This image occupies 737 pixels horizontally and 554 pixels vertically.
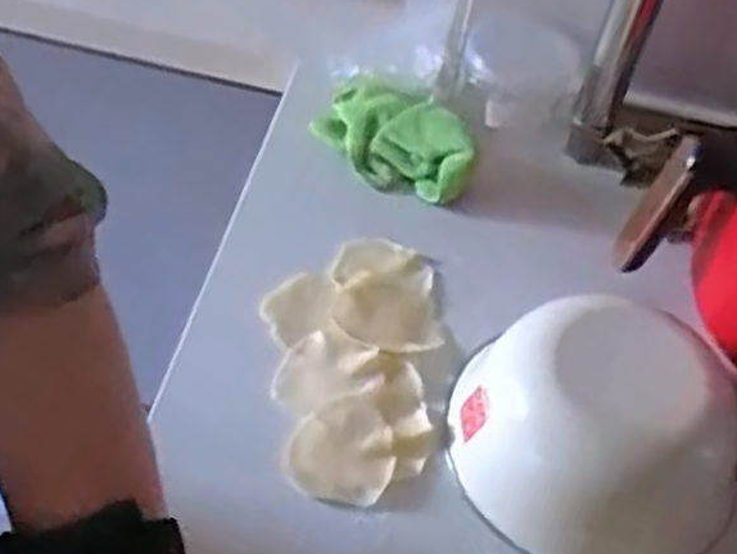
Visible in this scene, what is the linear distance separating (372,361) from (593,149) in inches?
11.25

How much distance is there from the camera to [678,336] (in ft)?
1.966

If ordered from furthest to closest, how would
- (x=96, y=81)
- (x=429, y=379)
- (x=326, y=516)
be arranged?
(x=96, y=81) > (x=429, y=379) > (x=326, y=516)

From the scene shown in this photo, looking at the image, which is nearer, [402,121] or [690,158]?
[690,158]

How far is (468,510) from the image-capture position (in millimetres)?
591

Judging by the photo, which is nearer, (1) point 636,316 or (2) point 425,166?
(1) point 636,316

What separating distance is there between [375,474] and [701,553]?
0.204 meters

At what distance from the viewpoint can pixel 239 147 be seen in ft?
3.124

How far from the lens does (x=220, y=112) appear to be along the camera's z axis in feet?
3.085

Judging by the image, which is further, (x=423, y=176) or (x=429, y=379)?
(x=423, y=176)

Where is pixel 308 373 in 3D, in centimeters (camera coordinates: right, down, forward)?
(-4.0, 6.5, 64.3)

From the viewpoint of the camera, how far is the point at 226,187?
98.4 cm

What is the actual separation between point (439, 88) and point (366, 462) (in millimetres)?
333

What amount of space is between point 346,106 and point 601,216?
0.772ft

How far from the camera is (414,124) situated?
77.1 cm

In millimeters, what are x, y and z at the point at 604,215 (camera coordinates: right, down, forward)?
(200, -52, 817)

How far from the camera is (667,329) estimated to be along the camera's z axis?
603 millimetres

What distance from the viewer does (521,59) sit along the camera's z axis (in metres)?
0.836

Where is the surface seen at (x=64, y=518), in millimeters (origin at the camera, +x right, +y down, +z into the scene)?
(-130, 104, 404)

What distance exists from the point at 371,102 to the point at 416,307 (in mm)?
210

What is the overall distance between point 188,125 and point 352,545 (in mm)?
531

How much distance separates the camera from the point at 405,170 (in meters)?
0.771

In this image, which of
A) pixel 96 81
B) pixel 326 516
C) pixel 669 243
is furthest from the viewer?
pixel 96 81
